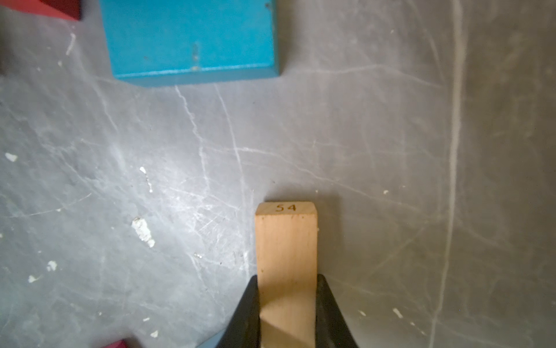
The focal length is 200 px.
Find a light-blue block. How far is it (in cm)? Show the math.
Position in the image: (174, 41)
Edge pixels: (107, 43), (276, 43)
Span in the image = 276 - 107 = 169 px
Actual span ≈ 6.1 cm
Depth = focal length * actual span / span in the image = 200 * 6.1 / 169 = 7.2 cm
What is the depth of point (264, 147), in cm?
8.8
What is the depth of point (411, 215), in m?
0.09
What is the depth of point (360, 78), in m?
0.08
